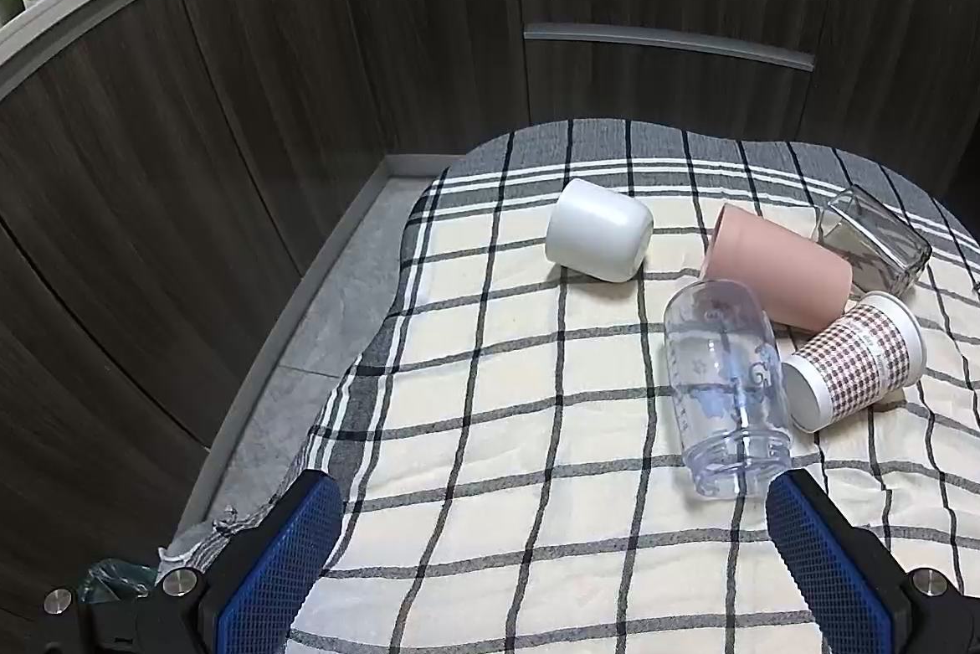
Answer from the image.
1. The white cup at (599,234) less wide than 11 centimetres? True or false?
true
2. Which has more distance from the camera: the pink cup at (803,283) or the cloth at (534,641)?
the pink cup
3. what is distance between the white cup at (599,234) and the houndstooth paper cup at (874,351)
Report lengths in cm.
20.2 centimetres
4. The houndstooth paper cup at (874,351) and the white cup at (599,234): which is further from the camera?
the white cup
